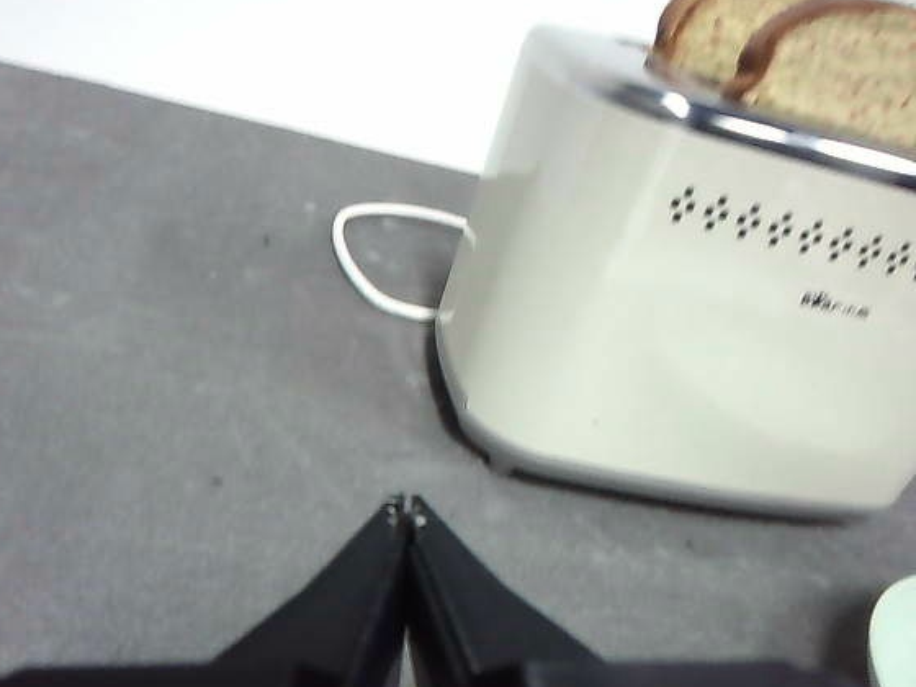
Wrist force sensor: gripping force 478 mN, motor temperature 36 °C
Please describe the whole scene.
A cream toaster with bread sticking out of the top stands on a dark grey surface, with a white background behind it. A dark gripper reaches in from the bottom of the photo. Part of a pale green, rounded object shows at the lower right edge.
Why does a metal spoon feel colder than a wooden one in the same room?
Metal conducts heat away from your hand faster than wood does.
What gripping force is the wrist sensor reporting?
478 mN
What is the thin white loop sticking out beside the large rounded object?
It looks like a piece of cord or cable bent into a loop.
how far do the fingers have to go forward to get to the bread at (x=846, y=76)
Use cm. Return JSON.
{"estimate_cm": 19.0}
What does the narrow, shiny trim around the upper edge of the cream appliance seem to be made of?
It seems to be made of polished metal, like chrome.
